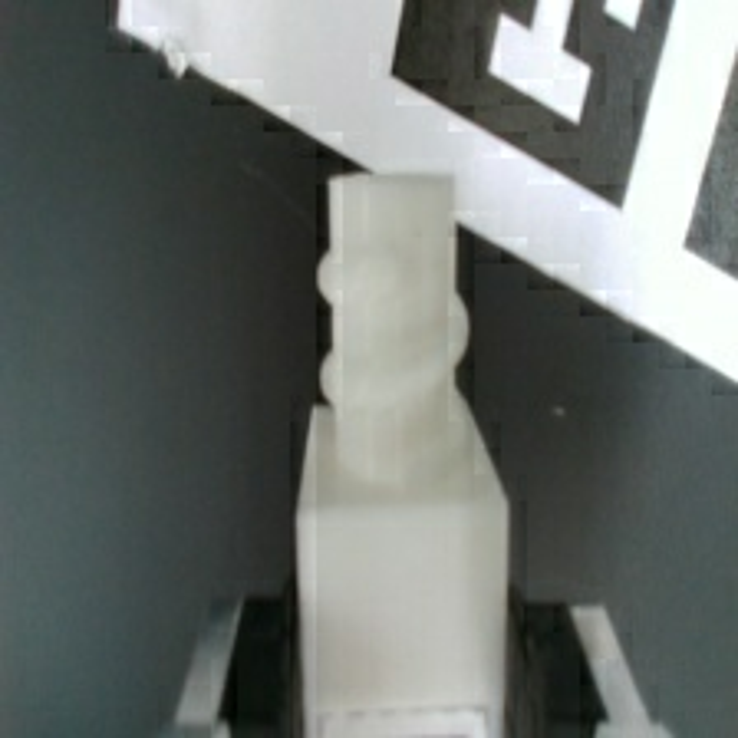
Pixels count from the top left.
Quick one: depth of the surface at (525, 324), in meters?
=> 0.107 meters.
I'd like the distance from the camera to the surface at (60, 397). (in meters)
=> 0.114 meters or so.
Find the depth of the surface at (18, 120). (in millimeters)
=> 105 millimeters from the camera.
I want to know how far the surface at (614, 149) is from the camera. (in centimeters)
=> I'd estimate 10.0 centimeters.
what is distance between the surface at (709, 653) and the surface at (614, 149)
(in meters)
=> Roughly 0.069 meters.
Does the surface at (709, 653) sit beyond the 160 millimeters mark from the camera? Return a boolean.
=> False
